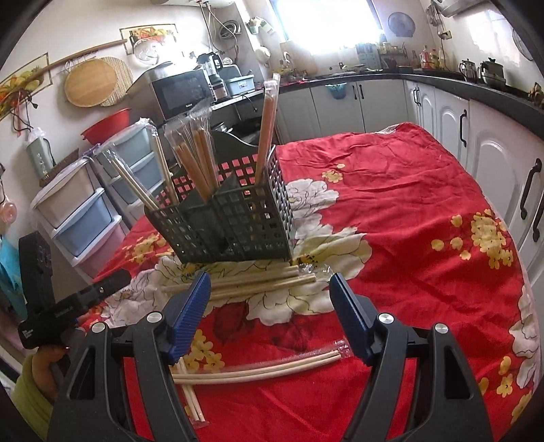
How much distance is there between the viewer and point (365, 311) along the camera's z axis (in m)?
0.080

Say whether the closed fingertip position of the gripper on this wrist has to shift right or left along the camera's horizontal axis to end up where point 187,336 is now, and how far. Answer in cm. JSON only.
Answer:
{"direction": "left", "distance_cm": 3.8}

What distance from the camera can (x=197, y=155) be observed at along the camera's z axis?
166 mm

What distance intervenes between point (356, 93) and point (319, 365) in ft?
5.987

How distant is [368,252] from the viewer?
208mm

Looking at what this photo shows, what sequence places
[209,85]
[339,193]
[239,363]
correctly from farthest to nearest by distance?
[209,85] → [339,193] → [239,363]

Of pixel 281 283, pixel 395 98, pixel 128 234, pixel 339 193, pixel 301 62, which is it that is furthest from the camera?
pixel 301 62

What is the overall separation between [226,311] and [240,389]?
91 mm

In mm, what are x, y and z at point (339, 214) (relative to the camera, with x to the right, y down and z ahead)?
(96, -14, 278)

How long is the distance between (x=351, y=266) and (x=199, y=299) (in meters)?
0.163

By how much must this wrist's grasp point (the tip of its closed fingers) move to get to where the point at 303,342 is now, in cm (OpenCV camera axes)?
(2.9, 6.9, 3.5)

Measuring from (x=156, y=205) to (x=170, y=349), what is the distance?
23.4 centimetres

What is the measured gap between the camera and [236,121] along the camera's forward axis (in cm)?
193.2

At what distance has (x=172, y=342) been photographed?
67mm

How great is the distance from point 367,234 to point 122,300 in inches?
14.94

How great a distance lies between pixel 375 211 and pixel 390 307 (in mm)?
140

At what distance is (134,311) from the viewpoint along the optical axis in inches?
9.66

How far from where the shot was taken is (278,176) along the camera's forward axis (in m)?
0.232

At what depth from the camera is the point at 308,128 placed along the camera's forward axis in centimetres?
177.4

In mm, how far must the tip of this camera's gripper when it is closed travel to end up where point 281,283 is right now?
94

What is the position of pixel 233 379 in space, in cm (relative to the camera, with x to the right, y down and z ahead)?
(-3.2, 13.7, 14.5)

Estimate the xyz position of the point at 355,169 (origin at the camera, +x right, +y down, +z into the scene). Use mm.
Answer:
(157, -101, 353)

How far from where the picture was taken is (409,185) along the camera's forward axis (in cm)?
26.7

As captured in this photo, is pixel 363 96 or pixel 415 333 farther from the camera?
pixel 363 96

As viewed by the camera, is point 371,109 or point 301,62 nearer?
point 371,109

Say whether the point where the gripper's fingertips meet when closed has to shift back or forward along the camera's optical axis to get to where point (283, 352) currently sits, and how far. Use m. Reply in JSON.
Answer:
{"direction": "forward", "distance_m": 0.032}

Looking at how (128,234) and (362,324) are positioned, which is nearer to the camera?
(362,324)
